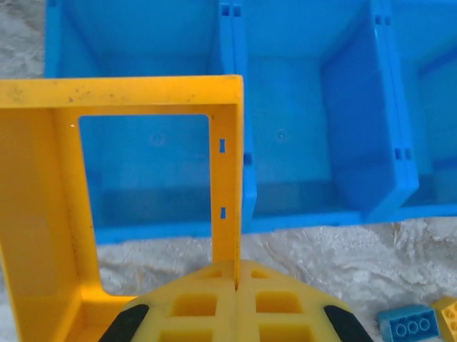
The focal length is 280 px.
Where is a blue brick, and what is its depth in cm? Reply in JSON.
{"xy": [410, 323], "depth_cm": 33.4}
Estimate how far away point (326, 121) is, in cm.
36.5
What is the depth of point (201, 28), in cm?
29.5
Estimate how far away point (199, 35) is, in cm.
30.6
